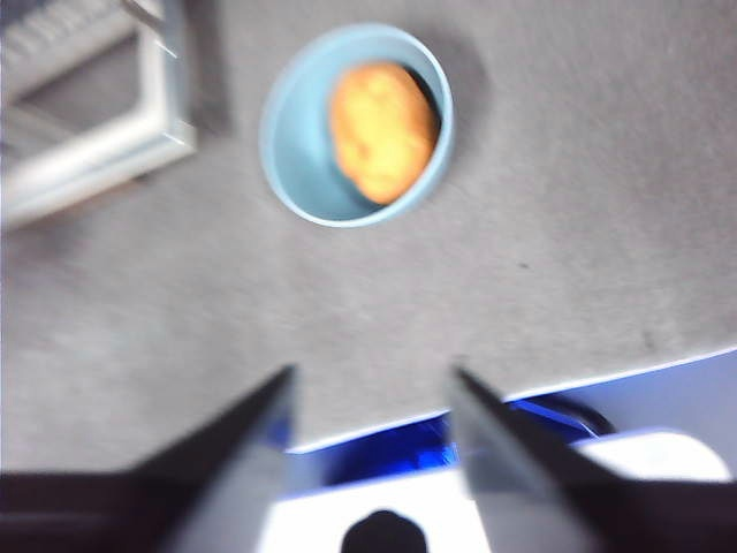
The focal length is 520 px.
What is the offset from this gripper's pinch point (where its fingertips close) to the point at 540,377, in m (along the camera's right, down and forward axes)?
(0.095, 0.034, 0.168)

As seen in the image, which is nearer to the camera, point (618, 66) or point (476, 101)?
point (618, 66)

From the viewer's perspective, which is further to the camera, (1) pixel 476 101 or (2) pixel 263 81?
(2) pixel 263 81

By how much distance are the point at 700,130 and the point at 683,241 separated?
0.062 metres

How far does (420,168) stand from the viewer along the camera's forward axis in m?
0.296

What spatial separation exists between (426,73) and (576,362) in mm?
190

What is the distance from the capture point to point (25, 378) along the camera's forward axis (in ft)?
1.531

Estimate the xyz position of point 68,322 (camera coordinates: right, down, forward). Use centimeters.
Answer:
(-26.9, 4.1, 45.5)

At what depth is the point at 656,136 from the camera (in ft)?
0.961

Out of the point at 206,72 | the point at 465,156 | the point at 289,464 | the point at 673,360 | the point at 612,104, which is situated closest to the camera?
the point at 289,464

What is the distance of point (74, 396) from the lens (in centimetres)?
44.2

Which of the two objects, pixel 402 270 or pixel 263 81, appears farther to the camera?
pixel 263 81

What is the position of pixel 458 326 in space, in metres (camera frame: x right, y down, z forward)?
(0.051, 0.032, 0.324)

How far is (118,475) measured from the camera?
58 mm

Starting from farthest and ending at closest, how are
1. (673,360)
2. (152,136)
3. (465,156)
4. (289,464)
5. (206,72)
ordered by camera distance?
1. (206,72)
2. (152,136)
3. (465,156)
4. (673,360)
5. (289,464)

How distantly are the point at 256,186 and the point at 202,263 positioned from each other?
0.245ft

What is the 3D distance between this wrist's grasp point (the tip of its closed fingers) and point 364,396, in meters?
0.216

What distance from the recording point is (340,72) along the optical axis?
33.5 cm

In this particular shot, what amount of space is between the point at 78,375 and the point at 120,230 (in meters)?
0.127

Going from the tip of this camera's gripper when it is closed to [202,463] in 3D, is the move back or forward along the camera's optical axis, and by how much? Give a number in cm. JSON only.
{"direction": "back", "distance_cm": 5.2}

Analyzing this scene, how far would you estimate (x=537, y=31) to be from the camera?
0.327m

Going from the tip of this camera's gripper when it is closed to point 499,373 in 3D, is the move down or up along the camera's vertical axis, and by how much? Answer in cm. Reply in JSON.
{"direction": "down", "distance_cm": 3.3}

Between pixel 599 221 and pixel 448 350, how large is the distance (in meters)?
0.117

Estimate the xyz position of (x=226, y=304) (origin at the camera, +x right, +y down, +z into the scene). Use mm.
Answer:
(-115, 23, 394)

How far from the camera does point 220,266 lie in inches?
15.75

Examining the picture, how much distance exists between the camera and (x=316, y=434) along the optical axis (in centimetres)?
35.3

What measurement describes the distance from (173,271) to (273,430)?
0.354 metres
